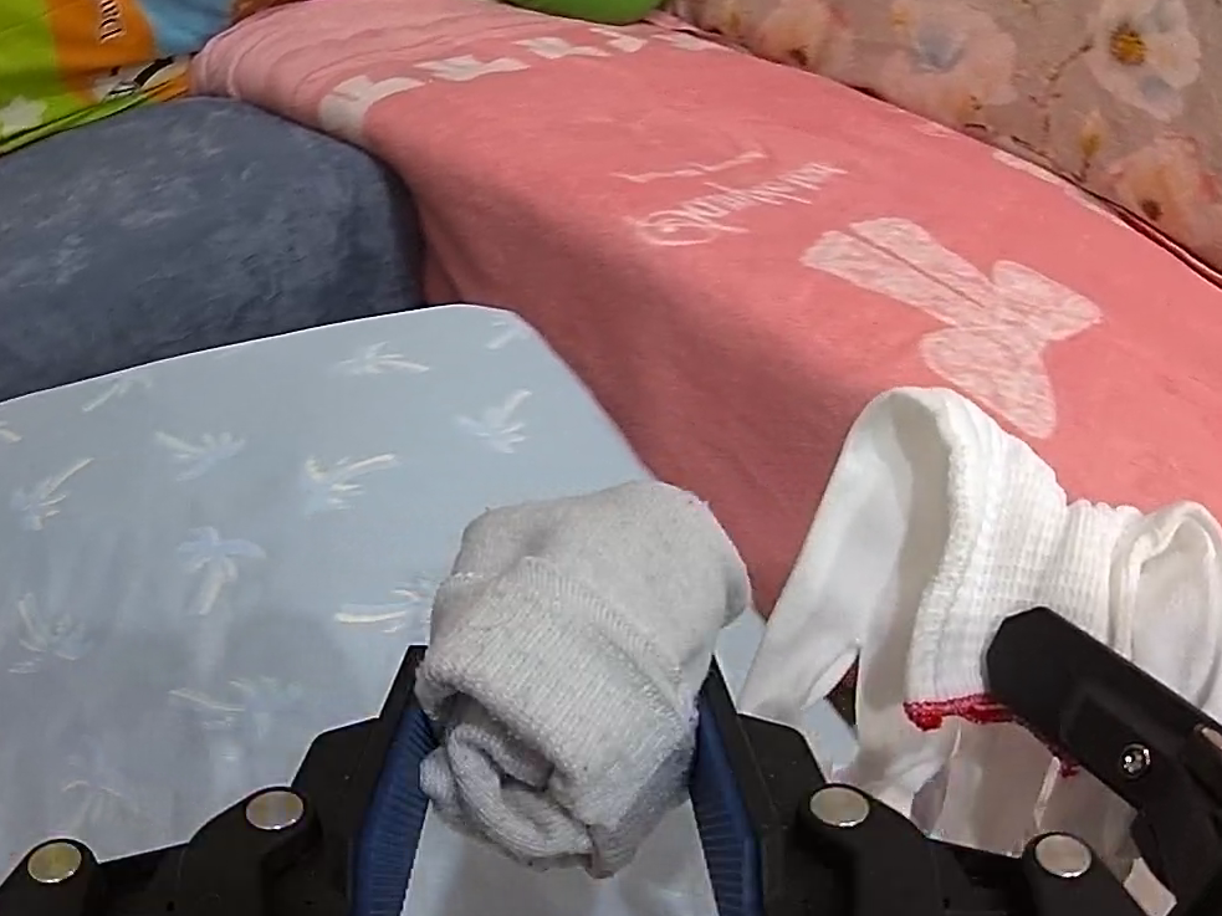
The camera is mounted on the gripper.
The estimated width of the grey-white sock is 0.036 metres.
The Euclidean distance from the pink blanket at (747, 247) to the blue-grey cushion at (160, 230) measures 0.479 metres.
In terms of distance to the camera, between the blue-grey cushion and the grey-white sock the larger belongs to the blue-grey cushion.
